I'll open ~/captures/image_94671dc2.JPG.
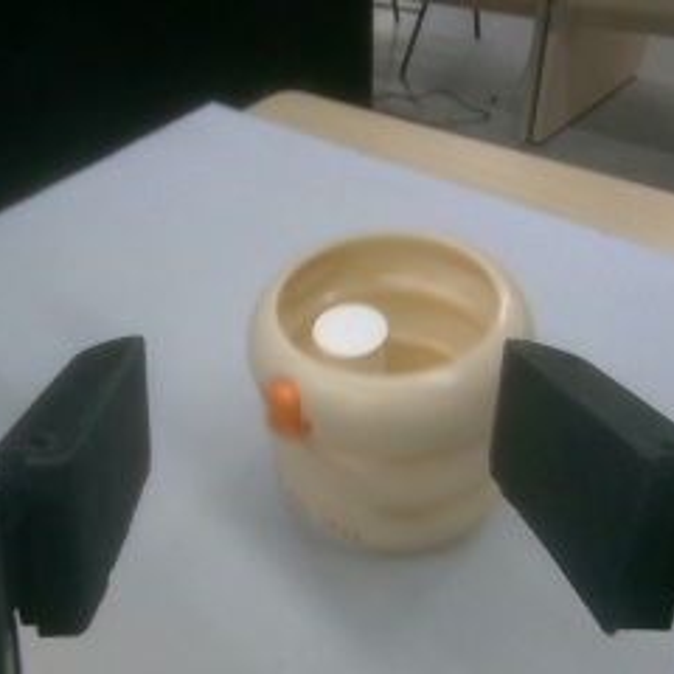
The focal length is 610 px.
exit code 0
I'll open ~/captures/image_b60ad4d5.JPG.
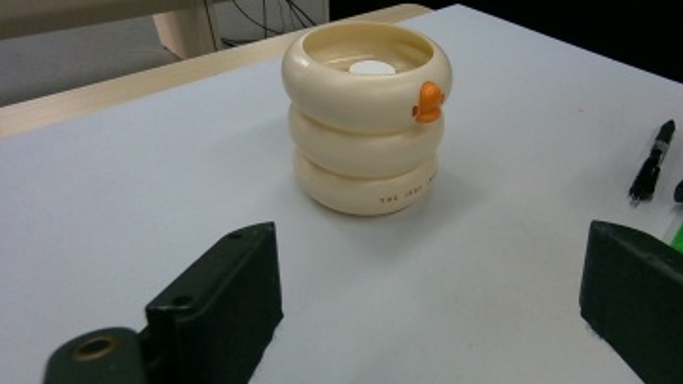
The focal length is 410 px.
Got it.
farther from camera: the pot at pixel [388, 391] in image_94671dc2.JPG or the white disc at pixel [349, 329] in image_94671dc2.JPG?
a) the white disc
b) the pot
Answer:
a
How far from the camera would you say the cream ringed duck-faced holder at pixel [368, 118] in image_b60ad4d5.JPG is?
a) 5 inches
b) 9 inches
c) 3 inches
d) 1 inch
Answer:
b
